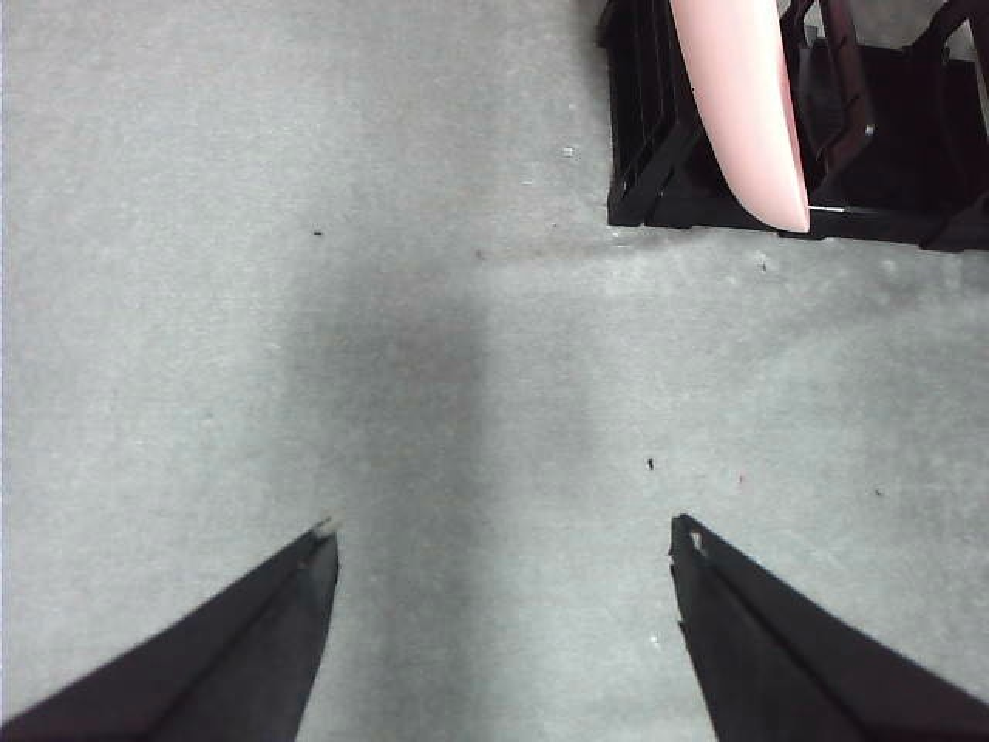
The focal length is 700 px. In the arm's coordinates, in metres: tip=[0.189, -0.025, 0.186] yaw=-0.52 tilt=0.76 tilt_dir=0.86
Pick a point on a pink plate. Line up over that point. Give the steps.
Pink plate: pixel (742, 101)
Where the gripper would land: (436, 606)
Error right in the picture ≈ 0.080 m
Error up in the picture ≈ 0.142 m
Picture right, in the arm's axes = (cos(yaw), sin(yaw)) = (cos(-0.52), sin(-0.52)) = (0.868, -0.497)
Picture up, in the arm's axes = (-sin(yaw), cos(yaw)) = (0.497, 0.868)
Move = error right · picture right + error up · picture up = 0.080 · (0.868, -0.497) + 0.142 · (0.497, 0.868) = (0.140, 0.083) m
Goal = tip + move = (0.189, -0.025) + (0.140, 0.083) = (0.329, 0.058) m
Length of the move = √(0.140² + 0.083²) = 0.163 m
Already lined up (within 0.02 m)? 0.163 ≥ 0.02, so no
